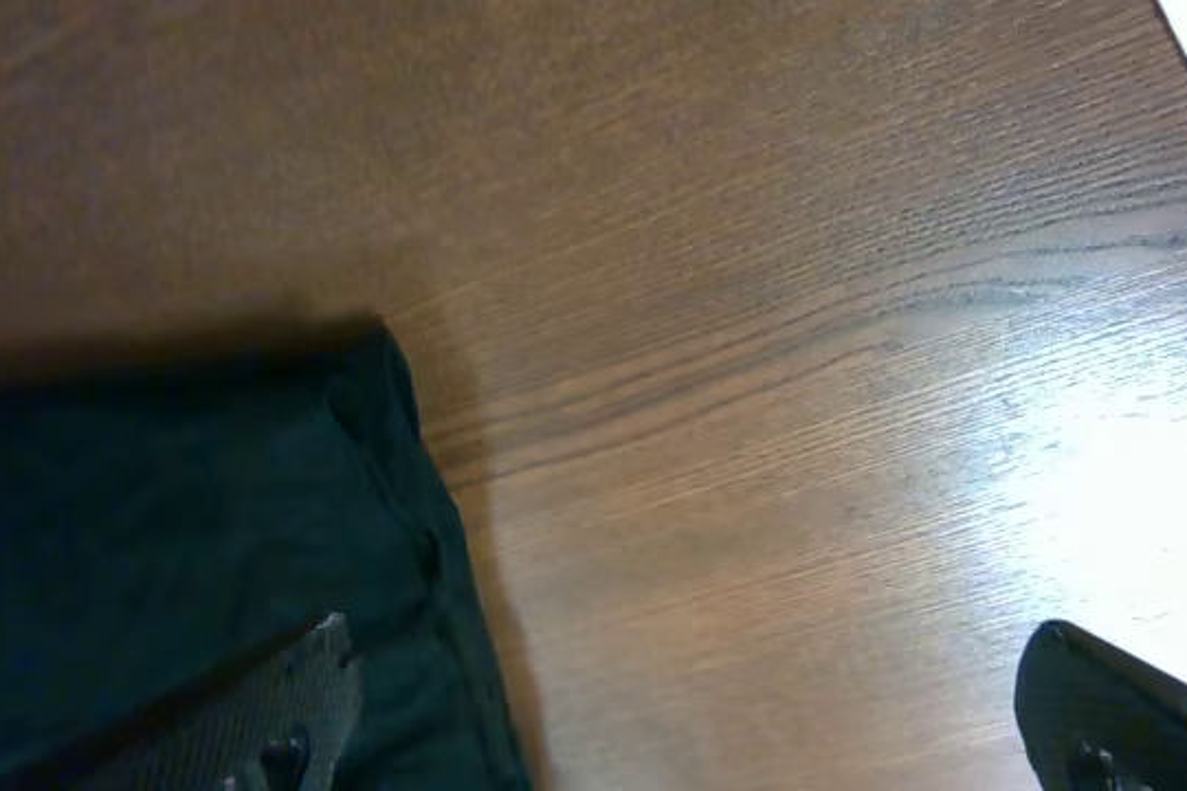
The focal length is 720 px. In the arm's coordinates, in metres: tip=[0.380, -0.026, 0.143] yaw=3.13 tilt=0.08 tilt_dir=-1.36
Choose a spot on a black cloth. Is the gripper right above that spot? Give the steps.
Black cloth: at (225, 504)
Spot straight below the gripper: (696, 341)
Error right in the image ≈ -0.169 m
Error up in the image ≈ -0.061 m
Image right, in the arm's axes = (cos(yaw), sin(yaw)) = (cos(3.13), sin(3.13)) = (-1.000, 0.012)
Image up, in the arm's axes = (-sin(yaw), cos(yaw)) = (-0.012, -1.000)
Move = error right · image right + error up · image up = -0.169 · (-1.000, 0.012) + (-0.061) · (-0.012, -1.000) = (0.170, 0.059) m
Goal = tip + move = (0.380, -0.026) + (0.170, 0.059) = (0.550, 0.033) m
Length of the move = √(0.170² + 0.059²) = 0.180 m
Lined up (within 0.02 m)? 0.180 ≥ 0.02, so no
